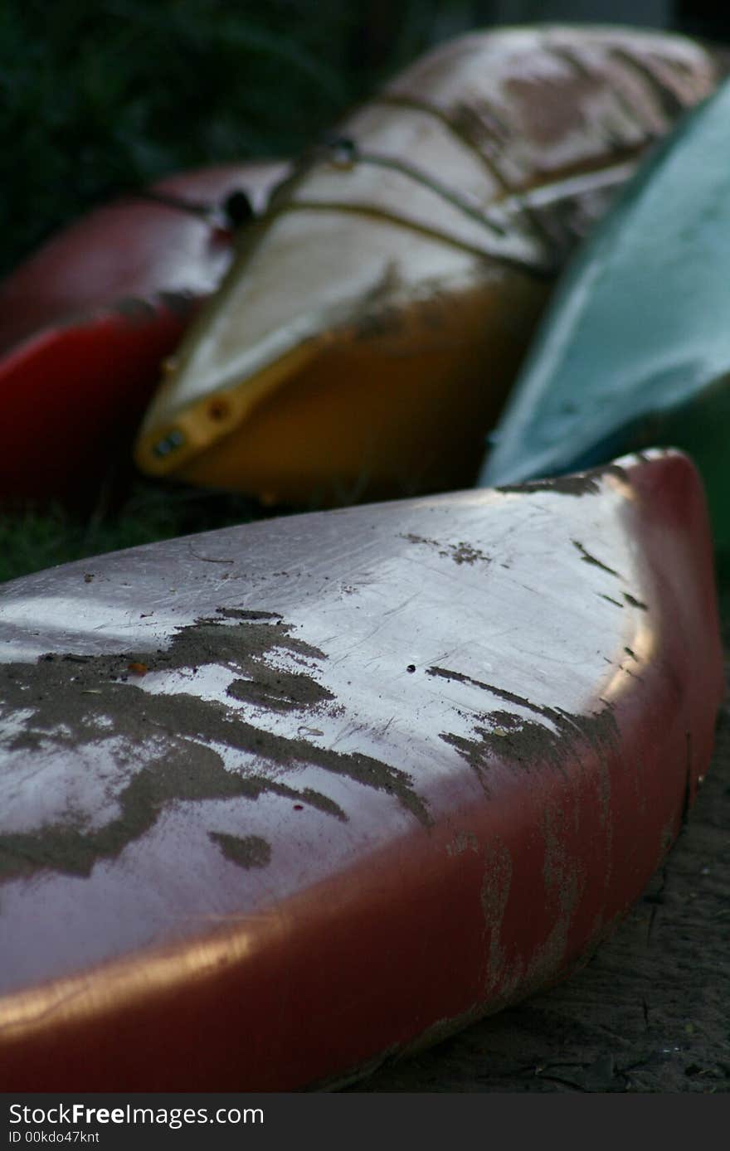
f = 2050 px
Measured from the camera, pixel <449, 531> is 260 cm away.
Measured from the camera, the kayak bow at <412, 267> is 357 cm away.
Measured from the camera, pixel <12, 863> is 201 cm away.
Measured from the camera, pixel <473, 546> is 257 cm away.
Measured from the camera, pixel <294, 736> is 219 cm away.
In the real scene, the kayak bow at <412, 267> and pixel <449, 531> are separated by 108 cm, point to point.
